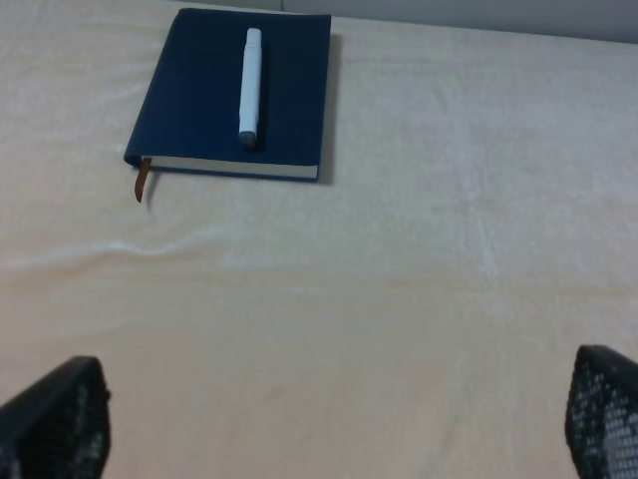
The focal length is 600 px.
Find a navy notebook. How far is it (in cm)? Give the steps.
Pixel: (186, 127)
Endpoints: (149, 86), (324, 98)
Apparent span = sqrt((324 - 149)**2 + (98 - 86)**2) = 175 px
Real span ~ 15.5 cm
Depth = focal length * real span / apparent span = 600 * 15.5 / 175 = 53.1 cm
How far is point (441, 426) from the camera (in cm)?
37.3
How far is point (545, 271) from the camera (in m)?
0.449
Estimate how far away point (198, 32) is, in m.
0.587
